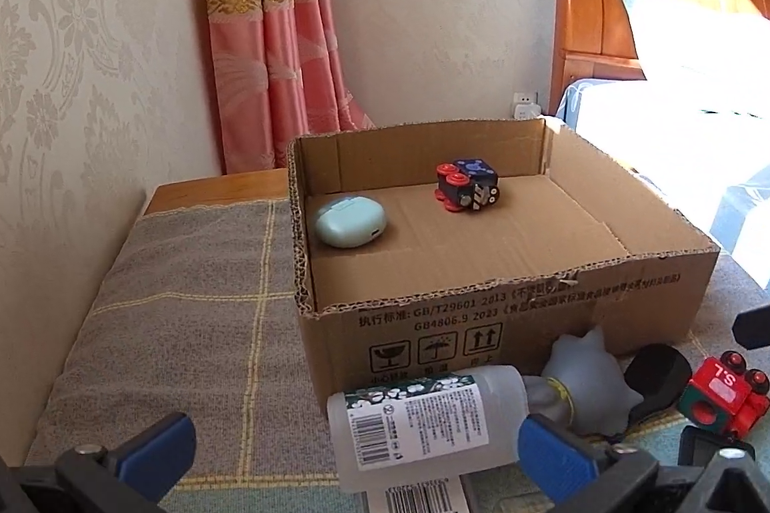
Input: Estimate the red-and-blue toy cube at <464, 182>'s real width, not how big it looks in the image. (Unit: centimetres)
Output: ~5.2cm
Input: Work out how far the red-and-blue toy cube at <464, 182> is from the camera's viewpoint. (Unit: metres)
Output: ~0.397m
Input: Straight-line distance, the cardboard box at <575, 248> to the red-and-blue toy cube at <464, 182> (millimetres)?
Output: ~106mm
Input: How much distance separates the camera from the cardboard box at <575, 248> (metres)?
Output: ~0.357m
